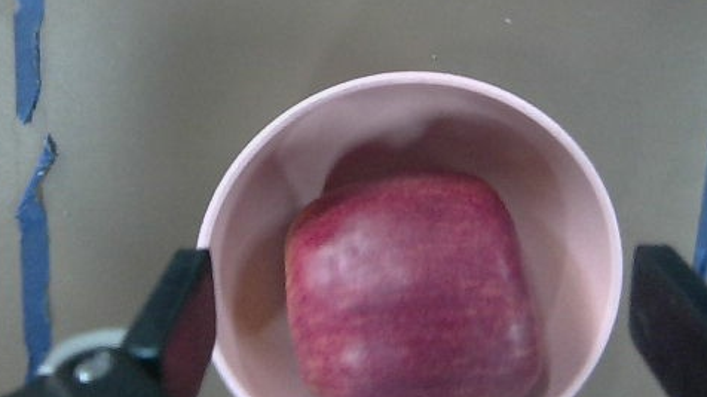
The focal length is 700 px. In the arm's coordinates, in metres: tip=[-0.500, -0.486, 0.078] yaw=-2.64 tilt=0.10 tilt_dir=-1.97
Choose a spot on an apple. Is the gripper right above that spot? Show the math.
Apple: at (412, 315)
Where the gripper would land: (405, 224)
Error right in the picture ≈ 0.001 m
Error up in the picture ≈ -0.023 m
Picture right, in the arm's axes = (cos(yaw), sin(yaw)) = (cos(-2.64), sin(-2.64)) = (-0.877, -0.481)
Picture up, in the arm's axes = (-sin(yaw), cos(yaw)) = (0.481, -0.877)
Move = error right × picture right + error up × picture up = 0.001 × (-0.877, -0.481) + (-0.023) × (0.481, -0.877) = (-0.012, 0.020) m
Target = tip + move = (-0.500, -0.486) + (-0.012, 0.020) = (-0.512, -0.466) m
Distance to move = √((-0.012)² + 0.020²) = 0.023 m
Lined up (within 0.02 m)? 0.023 ≥ 0.02, so no
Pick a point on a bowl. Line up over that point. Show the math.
Bowl: at (379, 125)
Where the gripper would land: (405, 224)
Error right in the picture ≈ -0.005 m
Error up in the picture ≈ 0.021 m
Picture right, in the arm's axes = (cos(yaw), sin(yaw)) = (cos(-2.64), sin(-2.64)) = (-0.877, -0.481)
Picture up, in the arm's axes = (-sin(yaw), cos(yaw)) = (0.481, -0.877)
Move = error right × picture right + error up × picture up = -0.005 × (-0.877, -0.481) + 0.021 × (0.481, -0.877) = (0.014, -0.016) m
Target = tip + move = (-0.500, -0.486) + (0.014, -0.016) = (-0.486, -0.502) m
Distance to move = √(0.014² + (-0.016)²) = 0.021 m
Lined up before moving (within 0.02 m)? 0.021 ≥ 0.02, so no
